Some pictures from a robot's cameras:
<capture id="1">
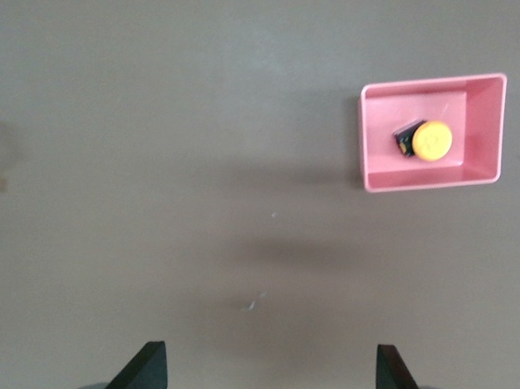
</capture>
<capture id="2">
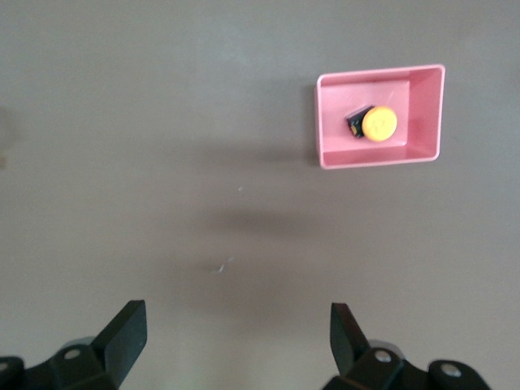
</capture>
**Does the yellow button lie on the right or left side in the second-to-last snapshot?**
right

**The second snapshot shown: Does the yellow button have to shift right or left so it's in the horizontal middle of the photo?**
left

